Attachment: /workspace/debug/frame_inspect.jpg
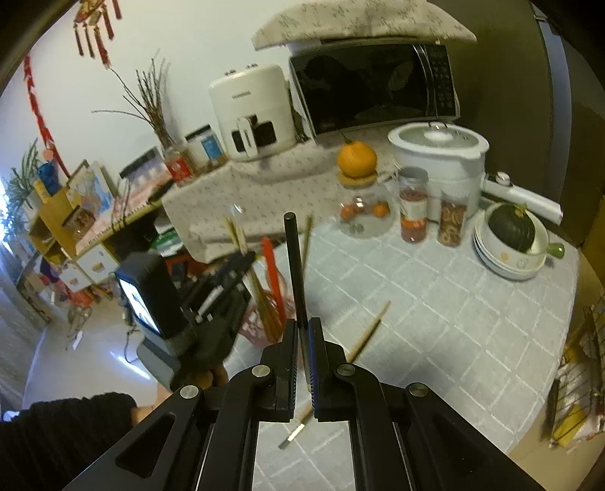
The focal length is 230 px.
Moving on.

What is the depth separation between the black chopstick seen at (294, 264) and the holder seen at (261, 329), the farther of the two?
8.1 inches
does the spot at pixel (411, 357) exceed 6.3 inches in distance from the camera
yep
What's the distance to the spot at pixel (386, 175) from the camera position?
24.9 inches
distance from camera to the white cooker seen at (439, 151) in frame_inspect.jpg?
13.1 inches
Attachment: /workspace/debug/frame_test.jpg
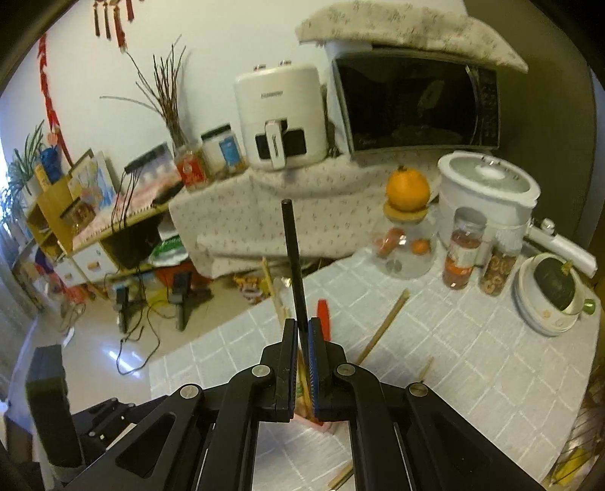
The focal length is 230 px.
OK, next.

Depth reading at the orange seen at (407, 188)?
13.1 inches
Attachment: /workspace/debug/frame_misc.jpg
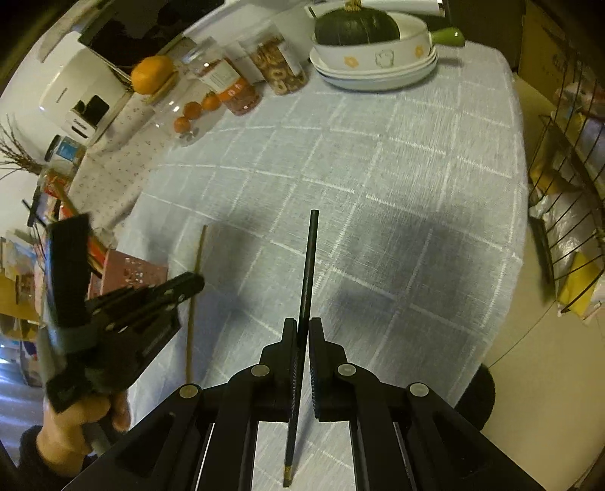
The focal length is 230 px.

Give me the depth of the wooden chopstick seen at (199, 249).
10.5 inches
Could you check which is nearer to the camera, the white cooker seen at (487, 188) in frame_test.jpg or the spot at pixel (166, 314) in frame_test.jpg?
the white cooker seen at (487, 188) in frame_test.jpg
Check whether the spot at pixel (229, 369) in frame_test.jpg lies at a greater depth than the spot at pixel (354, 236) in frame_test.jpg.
nope
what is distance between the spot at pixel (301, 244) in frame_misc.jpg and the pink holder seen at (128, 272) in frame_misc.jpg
8.5 inches
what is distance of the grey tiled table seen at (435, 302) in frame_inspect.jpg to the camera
13.3 inches
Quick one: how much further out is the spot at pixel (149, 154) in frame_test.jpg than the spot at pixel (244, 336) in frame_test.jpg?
12.7 inches
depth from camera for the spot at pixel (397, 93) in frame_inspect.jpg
17.9 inches
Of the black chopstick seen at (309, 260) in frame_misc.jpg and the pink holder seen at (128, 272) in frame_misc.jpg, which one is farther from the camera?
the pink holder
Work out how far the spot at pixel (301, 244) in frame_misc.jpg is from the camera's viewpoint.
8.3 inches
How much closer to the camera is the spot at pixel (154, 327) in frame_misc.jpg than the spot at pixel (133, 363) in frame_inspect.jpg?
25.0 inches
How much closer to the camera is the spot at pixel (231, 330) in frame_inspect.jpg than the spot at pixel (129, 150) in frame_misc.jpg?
11.3 inches
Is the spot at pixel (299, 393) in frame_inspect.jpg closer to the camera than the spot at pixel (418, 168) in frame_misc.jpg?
nope
